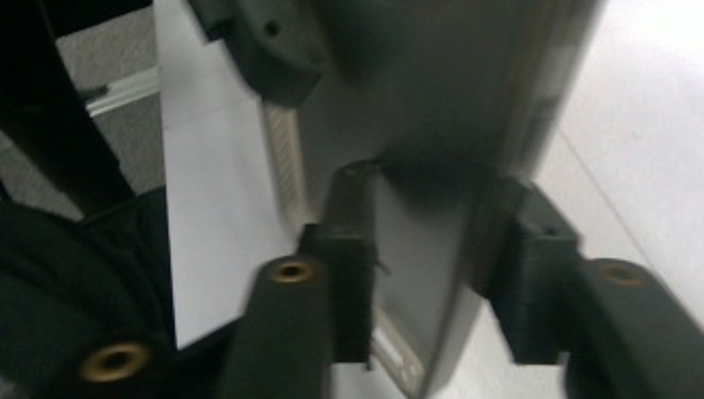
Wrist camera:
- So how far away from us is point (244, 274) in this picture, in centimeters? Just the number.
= 22
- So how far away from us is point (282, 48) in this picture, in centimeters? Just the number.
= 9
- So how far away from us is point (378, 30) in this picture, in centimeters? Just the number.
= 9
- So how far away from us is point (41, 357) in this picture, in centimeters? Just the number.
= 24
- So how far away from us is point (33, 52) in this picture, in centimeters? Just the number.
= 36
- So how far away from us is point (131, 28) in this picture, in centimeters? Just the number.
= 150
